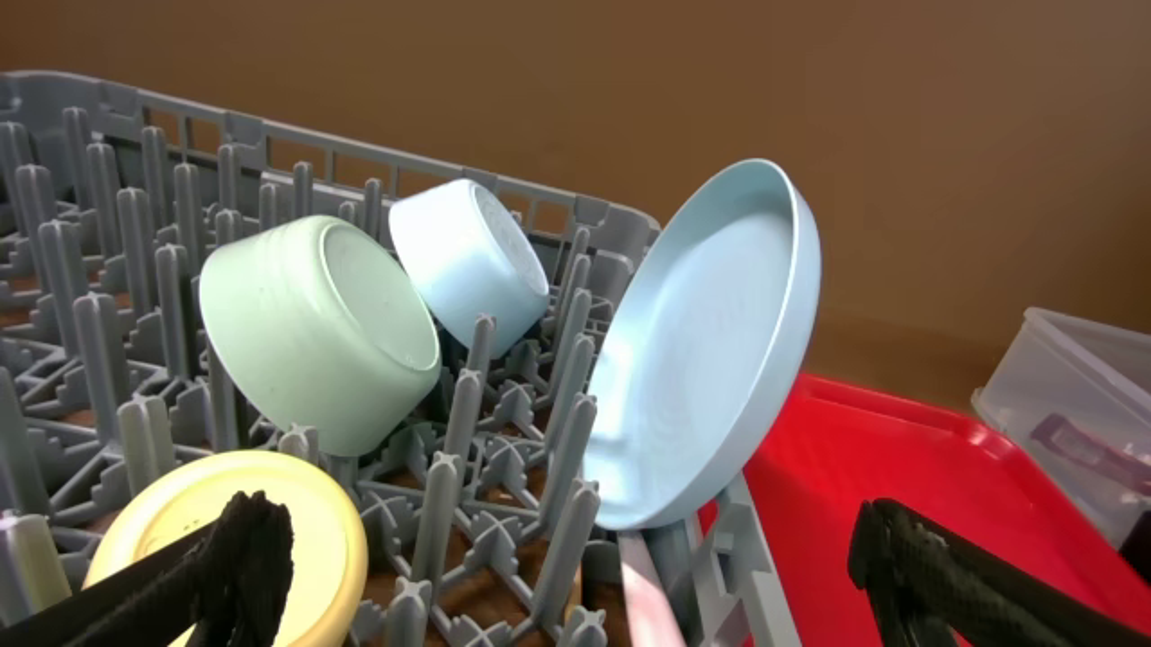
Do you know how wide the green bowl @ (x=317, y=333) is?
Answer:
4.1 in
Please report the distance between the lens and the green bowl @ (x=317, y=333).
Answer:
9.0 in
